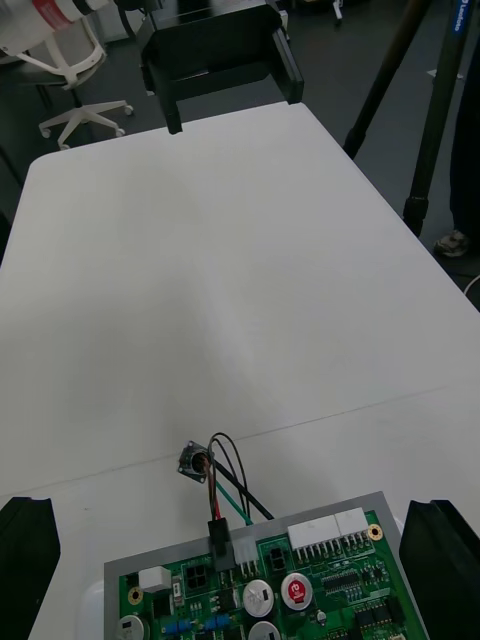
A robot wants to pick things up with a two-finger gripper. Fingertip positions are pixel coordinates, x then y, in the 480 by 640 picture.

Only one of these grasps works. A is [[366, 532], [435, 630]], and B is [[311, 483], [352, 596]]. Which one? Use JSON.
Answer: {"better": "B", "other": "finger_hits_object"}

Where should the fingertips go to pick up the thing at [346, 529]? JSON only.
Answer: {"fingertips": [[317, 502], [341, 573]]}

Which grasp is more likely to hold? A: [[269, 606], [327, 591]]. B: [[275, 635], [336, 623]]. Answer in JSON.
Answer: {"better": "A", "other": "slips"}

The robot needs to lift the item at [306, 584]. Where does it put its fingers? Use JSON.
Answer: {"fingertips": [[263, 622], [330, 569]]}

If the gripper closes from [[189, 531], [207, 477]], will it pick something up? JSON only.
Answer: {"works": false, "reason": "misses"}

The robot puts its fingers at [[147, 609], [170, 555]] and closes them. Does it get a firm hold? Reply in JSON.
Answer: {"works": true}

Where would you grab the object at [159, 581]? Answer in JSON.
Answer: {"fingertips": [[155, 617], [176, 552]]}

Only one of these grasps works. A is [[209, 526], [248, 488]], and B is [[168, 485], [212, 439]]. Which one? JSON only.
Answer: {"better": "B", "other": "off_balance"}

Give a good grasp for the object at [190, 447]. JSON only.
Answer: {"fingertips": [[168, 468], [222, 446]]}

